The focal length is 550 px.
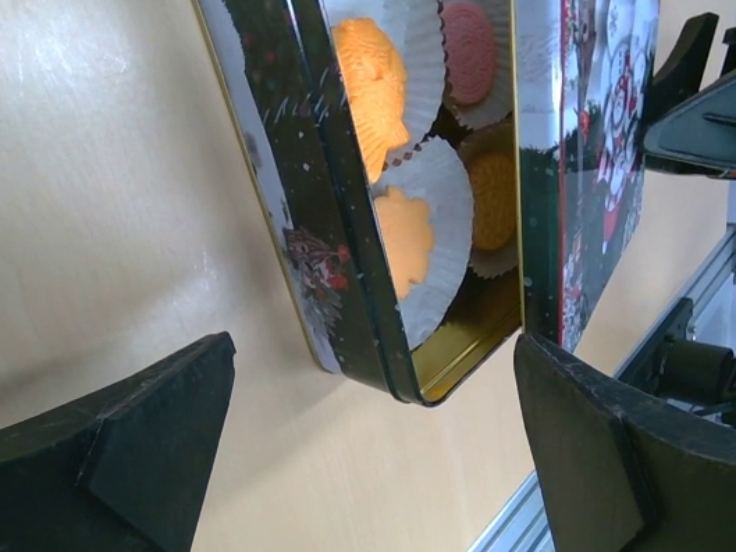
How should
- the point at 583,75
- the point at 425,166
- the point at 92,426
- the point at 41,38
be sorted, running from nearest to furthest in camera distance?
the point at 92,426, the point at 41,38, the point at 583,75, the point at 425,166

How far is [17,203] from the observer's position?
144 mm

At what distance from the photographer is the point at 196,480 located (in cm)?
12.6

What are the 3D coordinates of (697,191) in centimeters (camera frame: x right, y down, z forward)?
(35.8, -9.2, 57.1)

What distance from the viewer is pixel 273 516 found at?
0.716 feet

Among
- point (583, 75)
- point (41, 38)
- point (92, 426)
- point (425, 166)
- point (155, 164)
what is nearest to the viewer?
point (92, 426)

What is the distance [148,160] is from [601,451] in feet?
0.47

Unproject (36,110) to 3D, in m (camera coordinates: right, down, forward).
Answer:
(-0.086, -0.043, 0.144)

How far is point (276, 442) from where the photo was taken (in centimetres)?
21.4

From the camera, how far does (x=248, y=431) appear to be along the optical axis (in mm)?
205

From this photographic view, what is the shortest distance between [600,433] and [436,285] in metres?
0.15

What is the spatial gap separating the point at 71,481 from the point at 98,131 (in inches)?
4.25

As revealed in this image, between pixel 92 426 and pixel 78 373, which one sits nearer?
pixel 92 426

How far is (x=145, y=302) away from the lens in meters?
0.17

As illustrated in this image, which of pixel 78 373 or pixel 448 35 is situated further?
pixel 448 35

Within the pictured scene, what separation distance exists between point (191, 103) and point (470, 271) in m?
0.14

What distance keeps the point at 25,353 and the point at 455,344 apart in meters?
0.15

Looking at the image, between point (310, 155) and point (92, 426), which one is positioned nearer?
point (92, 426)

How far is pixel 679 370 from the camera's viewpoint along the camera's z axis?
505 mm

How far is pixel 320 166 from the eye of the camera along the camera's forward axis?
0.17 m

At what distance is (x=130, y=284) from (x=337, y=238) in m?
0.06

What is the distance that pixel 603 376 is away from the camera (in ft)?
0.35

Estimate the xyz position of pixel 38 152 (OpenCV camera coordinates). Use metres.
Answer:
(-0.086, -0.032, 0.146)
